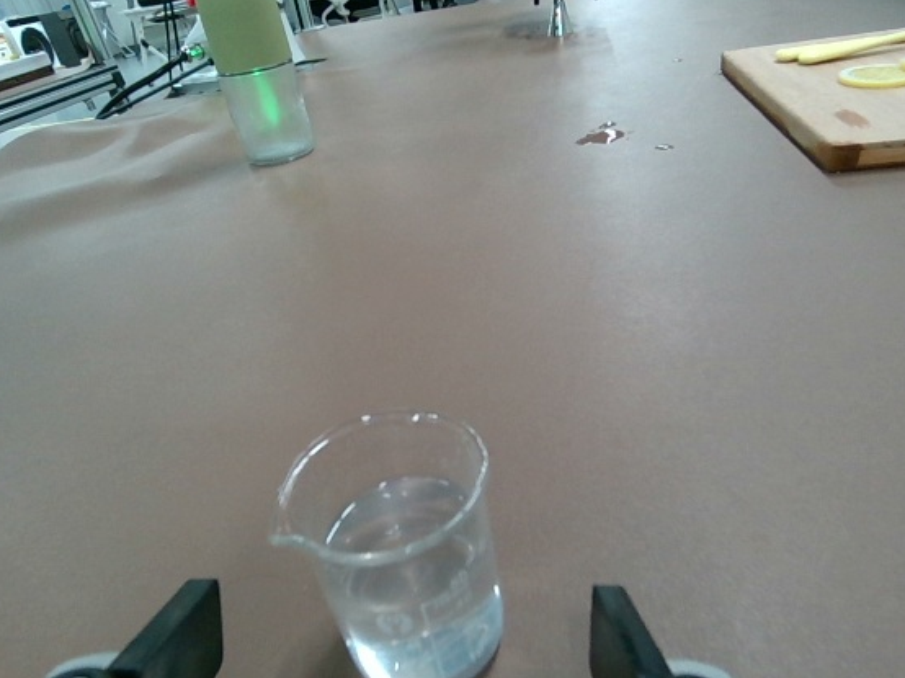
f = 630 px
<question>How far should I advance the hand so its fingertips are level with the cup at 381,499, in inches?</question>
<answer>0.6 inches</answer>
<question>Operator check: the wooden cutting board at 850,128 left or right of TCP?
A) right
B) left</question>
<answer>A</answer>
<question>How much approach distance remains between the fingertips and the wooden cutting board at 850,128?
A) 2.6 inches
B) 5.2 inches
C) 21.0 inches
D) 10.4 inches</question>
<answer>D</answer>
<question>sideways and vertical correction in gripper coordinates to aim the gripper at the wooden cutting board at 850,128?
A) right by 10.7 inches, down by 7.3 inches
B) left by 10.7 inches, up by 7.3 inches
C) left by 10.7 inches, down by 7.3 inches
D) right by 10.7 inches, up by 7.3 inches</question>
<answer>D</answer>
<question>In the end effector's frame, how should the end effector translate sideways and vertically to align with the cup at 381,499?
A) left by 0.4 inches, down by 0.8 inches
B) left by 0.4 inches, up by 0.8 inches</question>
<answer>B</answer>
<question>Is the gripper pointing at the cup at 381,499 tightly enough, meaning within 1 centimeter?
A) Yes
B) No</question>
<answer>B</answer>
